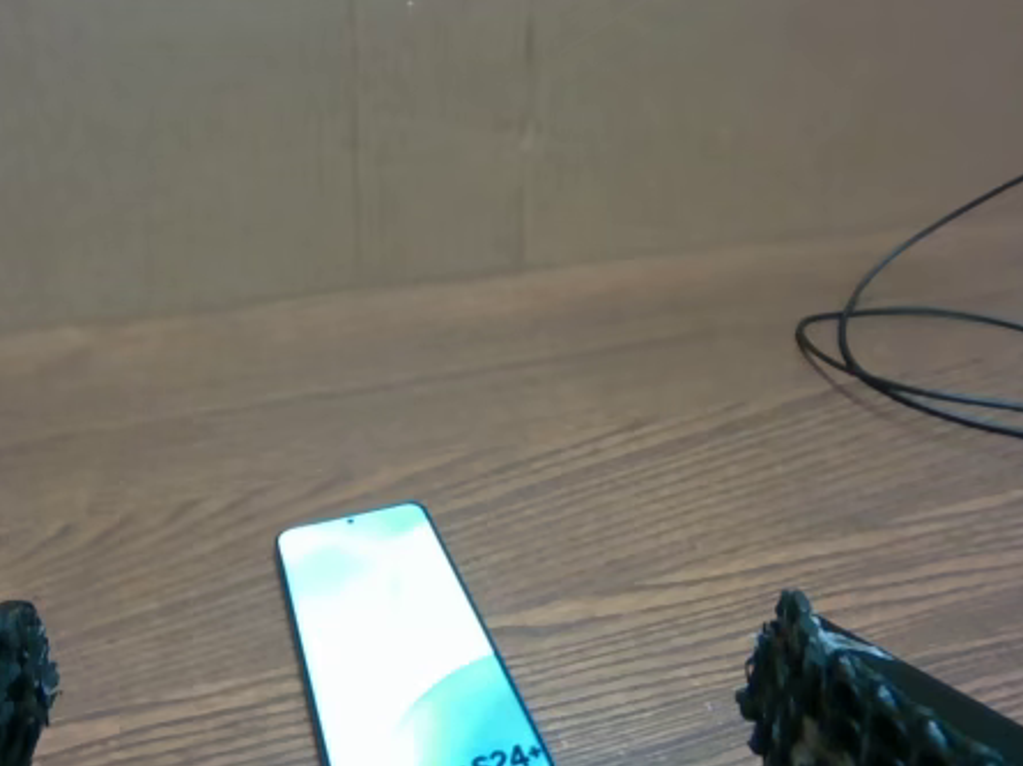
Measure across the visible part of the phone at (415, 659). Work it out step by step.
Actual size ≈ 7.3 cm
Edge pixels: (308, 684), (492, 643)
Size in the image = √((492 - 308)² + (684 - 643)²) = 189 px
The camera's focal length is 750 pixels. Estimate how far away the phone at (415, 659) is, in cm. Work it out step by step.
Depth = focal length · actual size / size in the image = 750 · 7.3 / 189 = 29.0 cm
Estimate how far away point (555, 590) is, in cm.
33.4
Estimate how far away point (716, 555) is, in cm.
35.2
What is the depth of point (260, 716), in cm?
28.0
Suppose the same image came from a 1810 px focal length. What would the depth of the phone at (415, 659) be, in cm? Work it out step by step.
Depth = focal length · actual size / size in the image = 1810 · 7.3 / 189 = 69.9 cm
